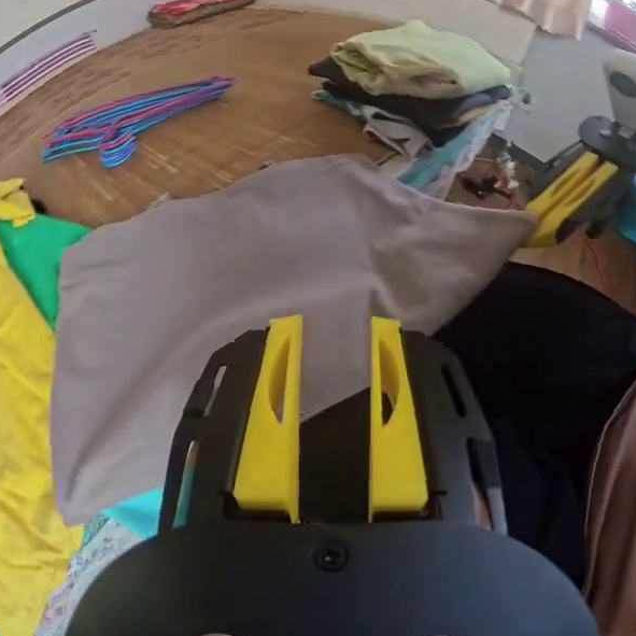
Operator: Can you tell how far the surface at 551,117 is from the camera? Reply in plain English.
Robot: The scene depth at the surface at 551,117 is 1086 mm.
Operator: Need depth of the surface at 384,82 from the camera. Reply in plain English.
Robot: In camera coordinates, the surface at 384,82 has a depth of 425 mm.
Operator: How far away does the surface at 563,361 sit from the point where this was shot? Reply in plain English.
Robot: The estimated depth of the surface at 563,361 from the camera is 229 mm.
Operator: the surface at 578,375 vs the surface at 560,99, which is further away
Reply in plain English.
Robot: Of the two, the surface at 578,375 and the surface at 560,99, the farther is the surface at 560,99.
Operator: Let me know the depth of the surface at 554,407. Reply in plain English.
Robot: The surface at 554,407 lies at roughly 224 mm from the camera.
